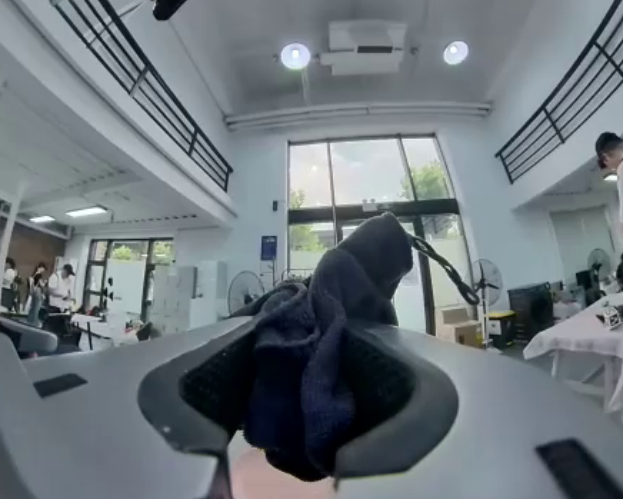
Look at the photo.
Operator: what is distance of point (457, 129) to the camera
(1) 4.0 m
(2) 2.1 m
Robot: 1
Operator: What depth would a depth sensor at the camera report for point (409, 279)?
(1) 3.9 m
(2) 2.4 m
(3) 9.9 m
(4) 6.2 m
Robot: 1
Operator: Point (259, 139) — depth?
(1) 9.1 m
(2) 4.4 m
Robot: 2
